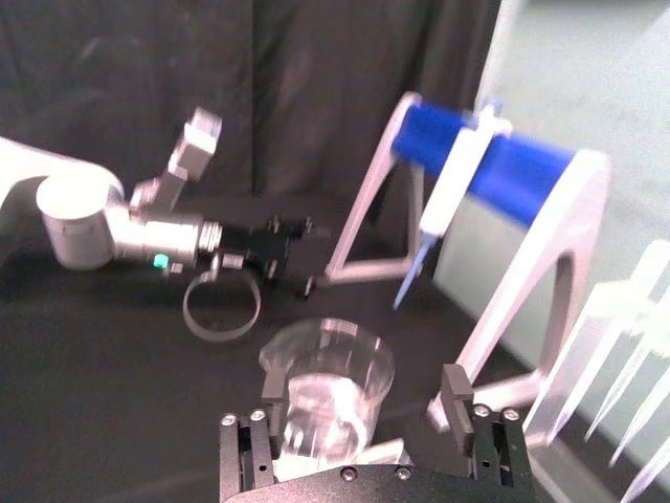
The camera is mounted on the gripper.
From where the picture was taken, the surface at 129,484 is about 322mm away.
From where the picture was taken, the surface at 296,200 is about 909mm away.
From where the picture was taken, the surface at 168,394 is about 402mm away.
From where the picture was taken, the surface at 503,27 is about 841mm away.
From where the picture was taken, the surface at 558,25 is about 745mm away.
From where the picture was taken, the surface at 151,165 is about 791mm away.
